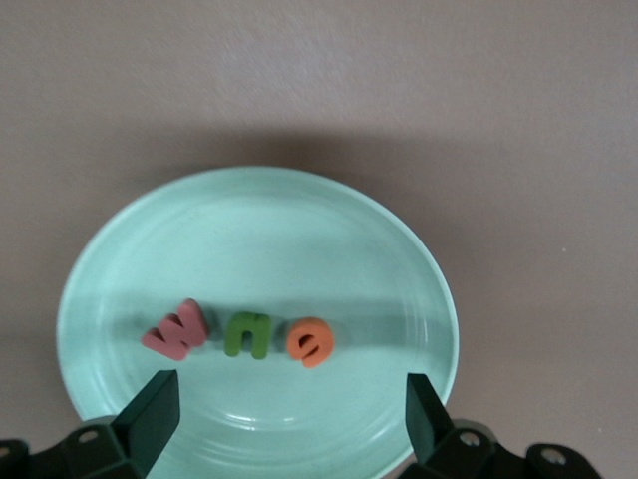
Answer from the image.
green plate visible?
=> Yep
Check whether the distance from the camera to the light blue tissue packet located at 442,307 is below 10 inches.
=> Not in view
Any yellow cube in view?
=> Nope
